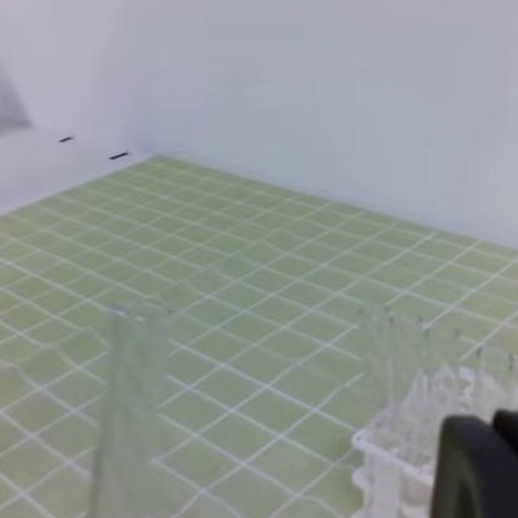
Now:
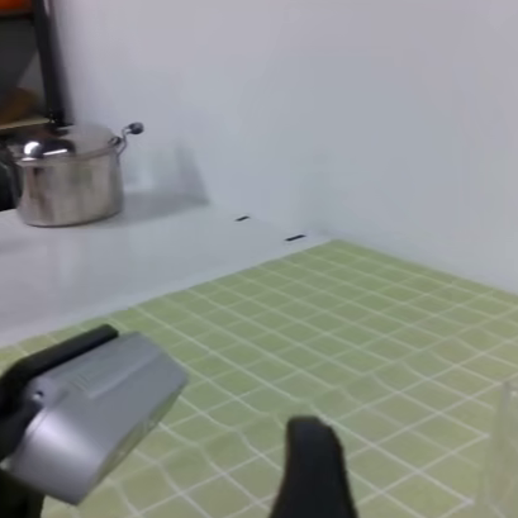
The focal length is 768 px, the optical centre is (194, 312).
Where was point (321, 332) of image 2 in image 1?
[139, 246]
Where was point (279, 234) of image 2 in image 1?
[103, 153]
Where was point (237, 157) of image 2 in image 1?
[53, 75]
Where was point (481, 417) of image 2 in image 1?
[282, 311]
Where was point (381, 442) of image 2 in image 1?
[191, 343]
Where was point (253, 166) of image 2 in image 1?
[70, 83]
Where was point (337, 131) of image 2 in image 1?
[147, 43]
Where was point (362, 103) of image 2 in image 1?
[168, 13]
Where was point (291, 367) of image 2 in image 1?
[110, 282]
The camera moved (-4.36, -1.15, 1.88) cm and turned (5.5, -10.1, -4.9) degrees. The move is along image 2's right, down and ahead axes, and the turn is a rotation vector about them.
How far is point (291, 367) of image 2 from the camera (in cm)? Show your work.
In image 1: (110, 282)
Lens distortion: small
Without the rotation = (110, 282) rotated by (-5.5, 10.1, 4.9) degrees = (245, 355)
Parallax in x = 245 − 291 = -46 px
Pixels from centre = 245 − 194 = 51 px
Depth = (focal length × move right − pixels from centre × move ahead) / parallax = (768 × (-4.36) − 51 × 1.88) / (-46) = (-3348.48 − 95.88) / (-46) = -3444.36 / (-46) = 74.9 cm
